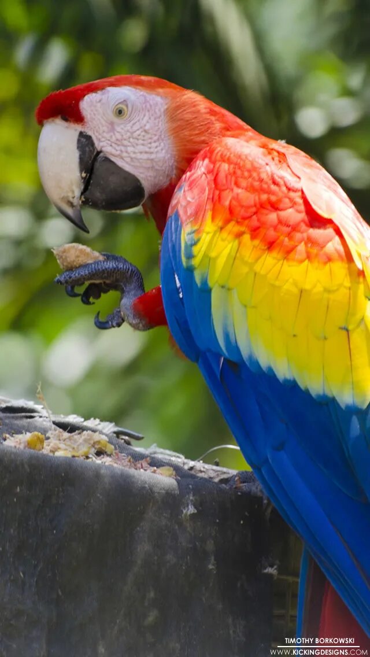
At what distance from the camera does point 332,504 appear (m)? About 0.597m.
At what distance from the camera does the piece of food in claw located at 75,255 appear (m)? About 0.748m.
At what distance from the camera does point 22,512 appear (m)? About 0.535m.
At what distance from the camera does point 76,159 appear (m)? About 0.733m.
At what distance from the camera does point 234,550 appear (m)? About 0.601m.
Say how far the piece of food in claw located at 75,255 is from point 332,504. [m] About 0.241m.
Quick check: how far is point 76,159 from point 22,512 (m)? About 0.267m.
